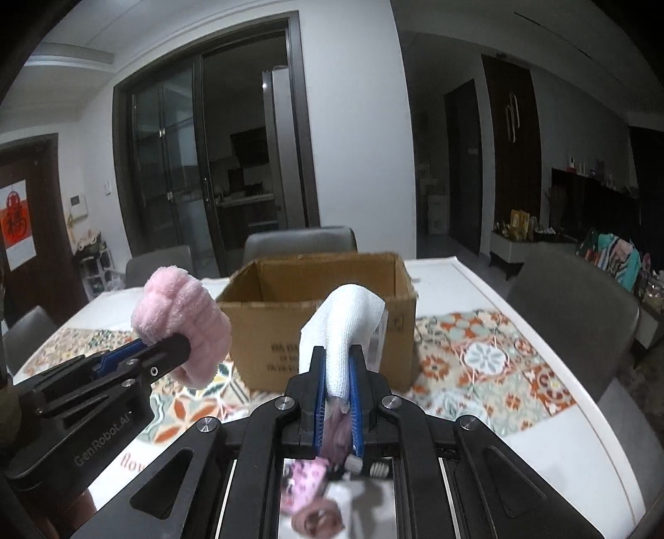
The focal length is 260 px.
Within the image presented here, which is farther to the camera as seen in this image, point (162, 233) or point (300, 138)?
point (162, 233)

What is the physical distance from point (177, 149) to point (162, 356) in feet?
6.243

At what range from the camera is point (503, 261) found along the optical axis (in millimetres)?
2107

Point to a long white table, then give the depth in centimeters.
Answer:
(454,285), 57.7 centimeters

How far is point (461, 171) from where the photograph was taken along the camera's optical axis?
108.46 inches

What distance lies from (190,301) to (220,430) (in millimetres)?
97

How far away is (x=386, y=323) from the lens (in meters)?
0.259

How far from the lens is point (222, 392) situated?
0.339 m

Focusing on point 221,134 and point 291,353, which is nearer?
point 291,353

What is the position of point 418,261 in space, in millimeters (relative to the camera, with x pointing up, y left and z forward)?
(73, -249, 735)

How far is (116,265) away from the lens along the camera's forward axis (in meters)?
1.601

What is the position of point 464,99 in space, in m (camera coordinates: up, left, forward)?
(2.176, -1.507, 2.115)

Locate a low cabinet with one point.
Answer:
[535, 245]

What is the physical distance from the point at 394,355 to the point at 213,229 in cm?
167.0

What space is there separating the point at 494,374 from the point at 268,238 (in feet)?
2.325

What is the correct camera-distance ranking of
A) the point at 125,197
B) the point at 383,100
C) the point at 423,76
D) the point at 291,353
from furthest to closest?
1. the point at 423,76
2. the point at 125,197
3. the point at 383,100
4. the point at 291,353

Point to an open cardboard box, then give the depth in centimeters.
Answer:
(277, 328), 27.5 centimeters

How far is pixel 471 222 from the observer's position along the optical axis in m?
2.728

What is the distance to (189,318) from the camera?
134 millimetres

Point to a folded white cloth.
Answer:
[345, 328]

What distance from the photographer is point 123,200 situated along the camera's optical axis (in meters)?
1.390
